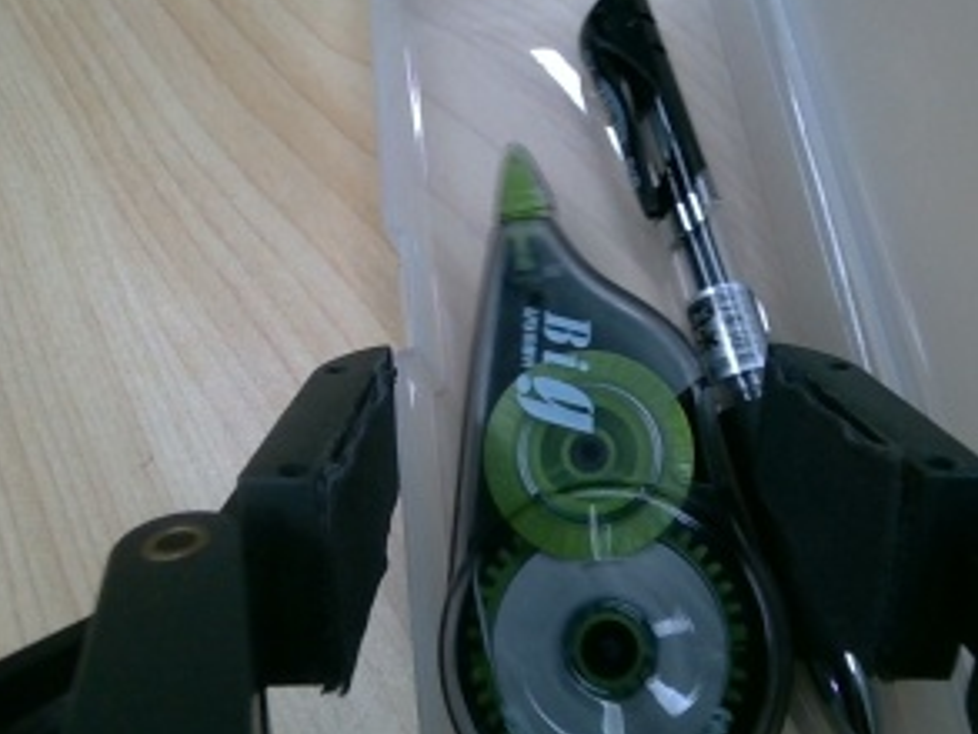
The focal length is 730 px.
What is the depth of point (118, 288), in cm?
14.5
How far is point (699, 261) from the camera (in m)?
0.108
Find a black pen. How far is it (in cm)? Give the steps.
Position in the image: (622, 51)
Edge pixels: (639, 198), (705, 174)
Apparent size = sqrt((705 - 639)^2 + (198 - 174)^2) = 70 px
Actual size ≈ 1.2 cm
Distance from the camera = focal length * actual size / apparent size = 730 * 1.2 / 70 = 12.5 cm
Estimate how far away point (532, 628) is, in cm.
8.3
